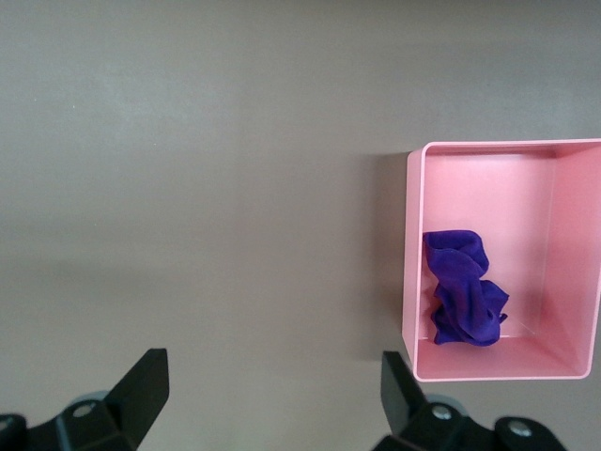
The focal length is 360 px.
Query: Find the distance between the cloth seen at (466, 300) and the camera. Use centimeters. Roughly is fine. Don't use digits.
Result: Fifty-one centimetres.
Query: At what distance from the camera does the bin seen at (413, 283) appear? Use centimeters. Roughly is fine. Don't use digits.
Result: Fifty centimetres.
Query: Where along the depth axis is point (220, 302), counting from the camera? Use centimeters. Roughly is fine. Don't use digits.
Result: Fifty-eight centimetres.
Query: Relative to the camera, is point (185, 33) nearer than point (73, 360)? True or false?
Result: True.
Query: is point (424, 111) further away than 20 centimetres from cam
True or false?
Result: True.
